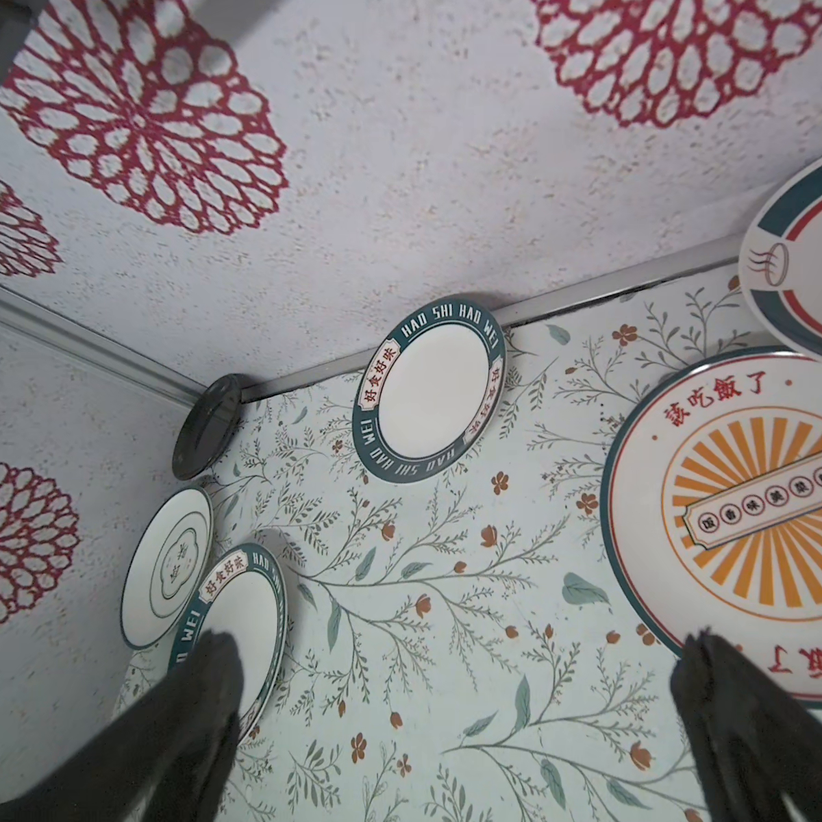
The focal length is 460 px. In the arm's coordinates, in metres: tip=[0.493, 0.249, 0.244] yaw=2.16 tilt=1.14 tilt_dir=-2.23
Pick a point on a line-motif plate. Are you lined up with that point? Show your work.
Line-motif plate: pixel (805, 518)
Going straight down, the gripper lands at: (695, 693)
Gap right in the picture ≈ 0.077 m
Gap up in the picture ≈ 0.075 m
Picture right, in the arm's axes = (cos(yaw), sin(yaw)) = (cos(2.16), sin(2.16)) = (-0.556, 0.831)
Picture up, in the arm's axes = (-sin(yaw), cos(yaw)) = (-0.831, -0.556)
Move = gap right * picture right + gap up * picture up = 0.077 * (-0.556, 0.831) + 0.075 * (-0.831, -0.556) = (-0.105, 0.022) m
Goal = tip + move = (0.493, 0.249) + (-0.105, 0.022) = (0.388, 0.271) m
Distance to move = sqrt((-0.105)^2 + 0.022^2) = 0.107 m
Lined up (within 0.02 m)? 0.107 >= 0.02, so no
